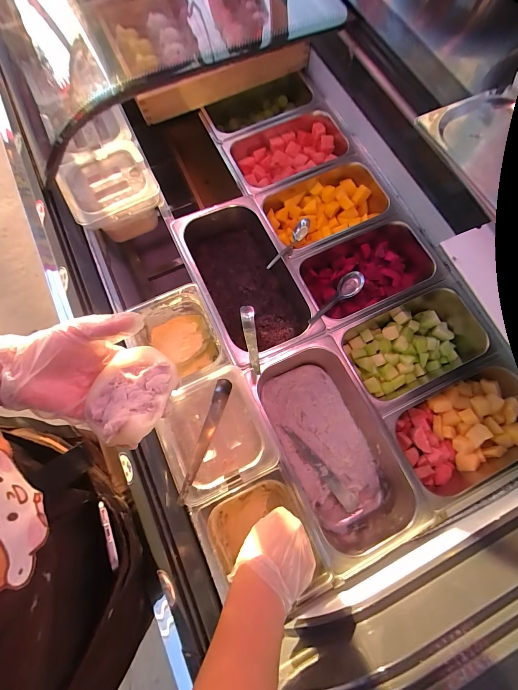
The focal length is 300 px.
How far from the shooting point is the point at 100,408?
0.999ft

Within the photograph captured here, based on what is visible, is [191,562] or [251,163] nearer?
[191,562]

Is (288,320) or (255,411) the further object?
(288,320)

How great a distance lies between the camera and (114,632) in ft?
1.131

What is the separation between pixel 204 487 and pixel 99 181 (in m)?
0.623

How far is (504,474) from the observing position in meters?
0.475

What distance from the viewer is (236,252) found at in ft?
2.247

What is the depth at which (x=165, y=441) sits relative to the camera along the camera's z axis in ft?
1.566

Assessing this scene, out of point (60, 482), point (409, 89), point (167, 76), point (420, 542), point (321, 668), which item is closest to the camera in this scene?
point (60, 482)

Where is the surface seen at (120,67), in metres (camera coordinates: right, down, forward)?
(-0.282, -0.565, 0.618)

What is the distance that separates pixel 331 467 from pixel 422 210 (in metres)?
0.580

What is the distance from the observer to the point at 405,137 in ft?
2.276

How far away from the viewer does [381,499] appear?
54.5 cm

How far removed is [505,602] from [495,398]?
32.8cm

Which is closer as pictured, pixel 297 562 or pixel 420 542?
pixel 297 562

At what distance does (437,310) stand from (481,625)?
0.495 meters

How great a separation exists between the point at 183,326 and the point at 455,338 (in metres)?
0.551

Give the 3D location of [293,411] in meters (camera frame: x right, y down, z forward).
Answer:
(0.065, 0.126, 0.576)

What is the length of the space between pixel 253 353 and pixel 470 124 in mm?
515

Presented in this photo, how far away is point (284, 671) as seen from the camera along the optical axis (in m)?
0.394

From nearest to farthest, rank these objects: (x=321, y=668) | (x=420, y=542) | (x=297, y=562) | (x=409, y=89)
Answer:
(x=297, y=562), (x=321, y=668), (x=420, y=542), (x=409, y=89)

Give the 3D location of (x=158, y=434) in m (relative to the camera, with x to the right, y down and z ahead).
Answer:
(-0.157, 0.141, 0.478)

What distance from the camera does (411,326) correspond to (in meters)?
0.601
